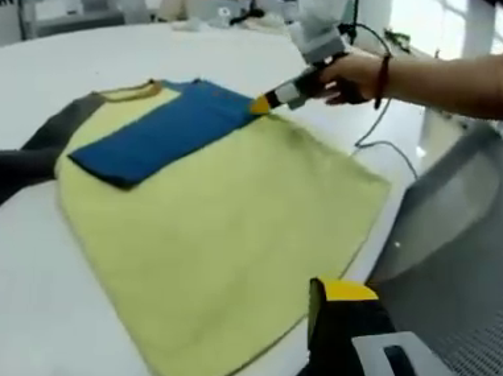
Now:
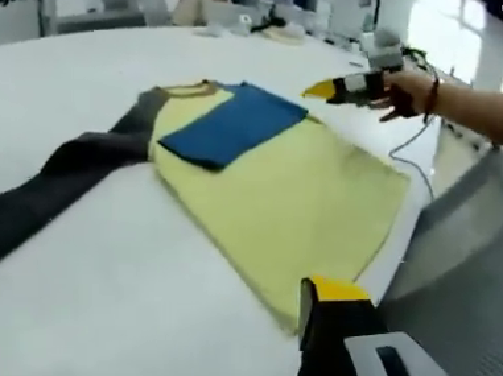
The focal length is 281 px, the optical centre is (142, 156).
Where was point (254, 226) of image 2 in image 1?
[219, 214]
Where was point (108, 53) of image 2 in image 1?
[83, 53]
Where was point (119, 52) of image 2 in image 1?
[94, 51]
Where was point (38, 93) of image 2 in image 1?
[13, 96]
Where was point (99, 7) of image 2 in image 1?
[79, 8]
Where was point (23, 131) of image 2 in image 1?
out of view
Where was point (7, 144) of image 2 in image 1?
out of view
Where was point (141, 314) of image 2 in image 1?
[102, 304]
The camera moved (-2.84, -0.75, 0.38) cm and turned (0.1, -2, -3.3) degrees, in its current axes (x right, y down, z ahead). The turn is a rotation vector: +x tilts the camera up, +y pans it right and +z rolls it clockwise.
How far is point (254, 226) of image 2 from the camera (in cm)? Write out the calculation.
In image 1: (219, 214)
Lens distortion: too large to triangulate
Depth by eye ≈ 24.9 cm
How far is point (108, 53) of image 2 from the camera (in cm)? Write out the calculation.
In image 1: (83, 53)
Lens distortion: too large to triangulate
Depth by eye ≈ 75.1 cm
